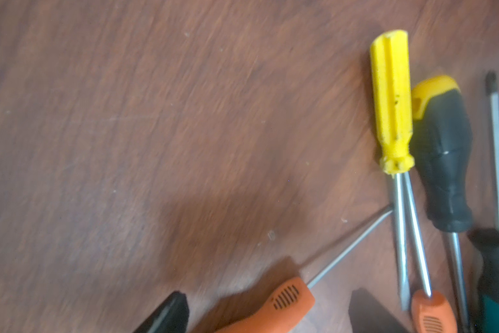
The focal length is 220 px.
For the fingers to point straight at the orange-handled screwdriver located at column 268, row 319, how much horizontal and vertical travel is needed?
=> 0.2cm left, then 2.2cm down.
